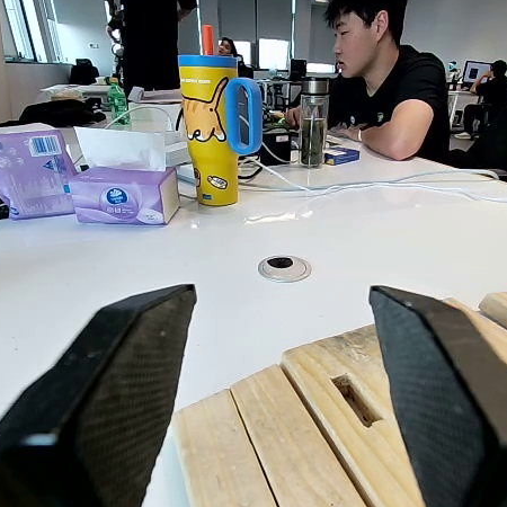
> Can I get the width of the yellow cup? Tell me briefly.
The real width of the yellow cup is roughly 11.1 centimetres.
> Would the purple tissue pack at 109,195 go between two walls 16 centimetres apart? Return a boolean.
true
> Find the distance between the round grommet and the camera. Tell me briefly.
The z-distance from the camera to the round grommet is 36.5 centimetres.
